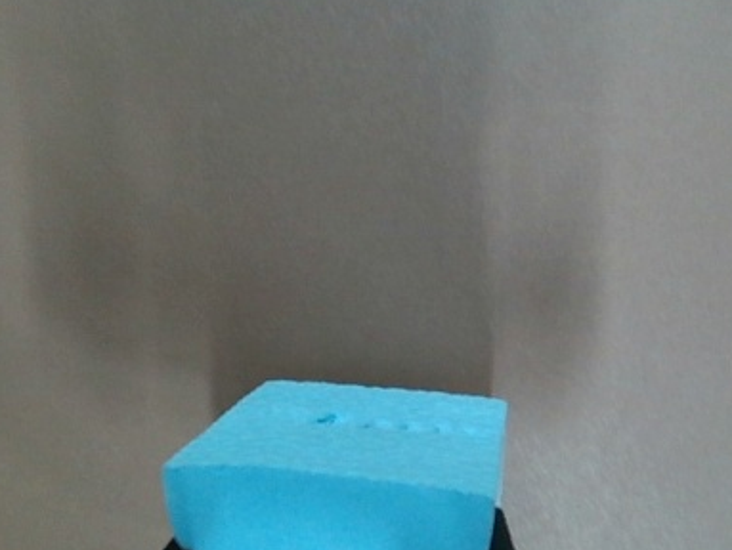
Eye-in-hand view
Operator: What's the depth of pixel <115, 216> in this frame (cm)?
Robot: About 19.6 centimetres
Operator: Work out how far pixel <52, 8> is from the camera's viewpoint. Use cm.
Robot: About 19.2 centimetres
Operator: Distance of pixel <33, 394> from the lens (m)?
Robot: About 0.203 metres
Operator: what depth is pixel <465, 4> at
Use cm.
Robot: About 18.0 centimetres
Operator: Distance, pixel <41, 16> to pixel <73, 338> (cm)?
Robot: About 8.4 centimetres
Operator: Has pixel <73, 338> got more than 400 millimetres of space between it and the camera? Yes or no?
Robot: No
